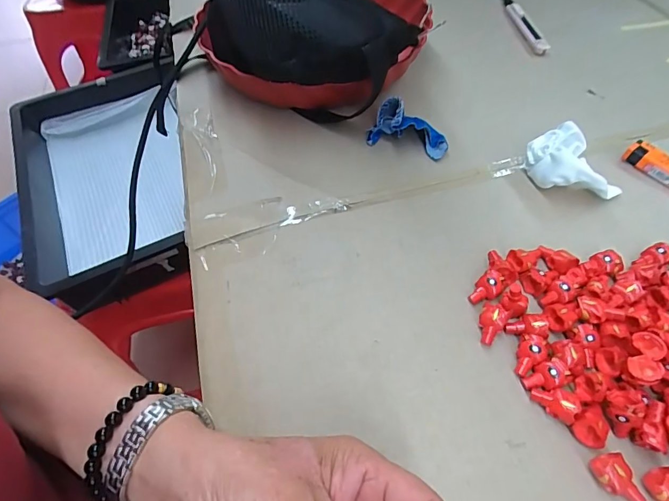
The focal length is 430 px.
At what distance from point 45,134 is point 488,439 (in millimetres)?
851

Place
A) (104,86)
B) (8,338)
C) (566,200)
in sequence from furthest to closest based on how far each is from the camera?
(104,86) > (566,200) > (8,338)

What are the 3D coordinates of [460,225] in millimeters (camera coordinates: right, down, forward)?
(95, -19, 323)

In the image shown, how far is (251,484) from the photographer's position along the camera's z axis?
17.7 cm

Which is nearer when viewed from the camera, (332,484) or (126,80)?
(332,484)

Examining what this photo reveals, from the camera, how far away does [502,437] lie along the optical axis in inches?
9.56

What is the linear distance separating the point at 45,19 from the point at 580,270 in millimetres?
1360

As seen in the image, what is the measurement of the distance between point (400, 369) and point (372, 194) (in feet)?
0.475

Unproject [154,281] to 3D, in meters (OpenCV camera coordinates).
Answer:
(-0.253, 0.044, 0.600)

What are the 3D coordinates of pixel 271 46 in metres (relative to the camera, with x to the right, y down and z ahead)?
(-0.048, -0.155, 0.320)

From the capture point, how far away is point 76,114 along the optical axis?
76.8 centimetres

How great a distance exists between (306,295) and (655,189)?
292 mm

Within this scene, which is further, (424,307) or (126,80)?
(126,80)

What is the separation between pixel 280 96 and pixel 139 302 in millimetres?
386

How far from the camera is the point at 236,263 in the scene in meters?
0.324

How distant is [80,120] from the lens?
2.537ft

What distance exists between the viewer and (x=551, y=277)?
0.944 ft

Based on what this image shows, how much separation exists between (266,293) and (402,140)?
183mm

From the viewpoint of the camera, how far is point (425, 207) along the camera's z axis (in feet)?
1.110

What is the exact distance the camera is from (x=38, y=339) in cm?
26.6

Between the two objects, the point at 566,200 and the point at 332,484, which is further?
the point at 566,200

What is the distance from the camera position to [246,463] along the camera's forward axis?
18.5 cm

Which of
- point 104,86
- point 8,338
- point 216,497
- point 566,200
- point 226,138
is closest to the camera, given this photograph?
point 216,497
